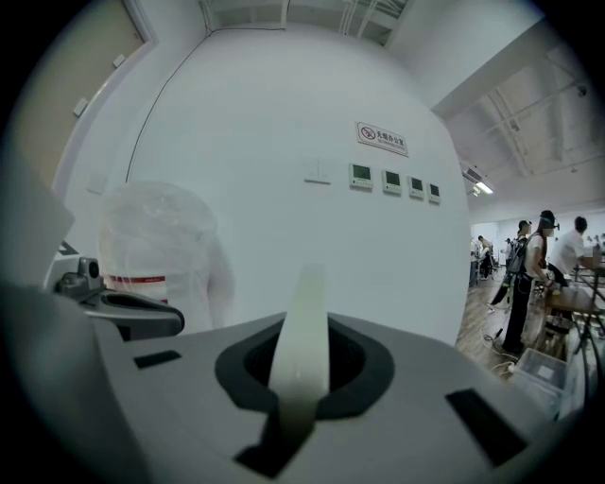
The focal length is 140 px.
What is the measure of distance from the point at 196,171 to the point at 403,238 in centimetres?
77.3

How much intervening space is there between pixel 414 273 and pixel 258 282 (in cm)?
57.6

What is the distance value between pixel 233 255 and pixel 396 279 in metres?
0.560

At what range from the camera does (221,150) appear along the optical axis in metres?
0.393

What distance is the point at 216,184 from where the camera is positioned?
389 millimetres

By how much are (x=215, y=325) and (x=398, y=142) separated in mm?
1012

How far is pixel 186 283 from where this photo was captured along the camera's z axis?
21.7cm

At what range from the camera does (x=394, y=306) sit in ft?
1.506

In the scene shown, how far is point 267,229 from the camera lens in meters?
0.408

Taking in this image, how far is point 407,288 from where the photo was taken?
47.0 centimetres

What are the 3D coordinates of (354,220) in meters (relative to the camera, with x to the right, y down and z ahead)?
(0.161, -0.068, 0.448)

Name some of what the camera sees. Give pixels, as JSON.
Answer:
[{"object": "pale handle strap", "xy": [302, 340]}]

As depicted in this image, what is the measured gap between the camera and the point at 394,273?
0.462m

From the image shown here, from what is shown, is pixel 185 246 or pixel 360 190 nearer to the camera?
pixel 185 246

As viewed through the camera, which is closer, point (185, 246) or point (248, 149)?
point (185, 246)

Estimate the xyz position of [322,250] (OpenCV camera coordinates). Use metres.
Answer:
(0.052, 0.026, 0.429)

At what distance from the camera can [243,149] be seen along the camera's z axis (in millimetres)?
405

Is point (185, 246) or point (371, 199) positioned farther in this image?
point (371, 199)
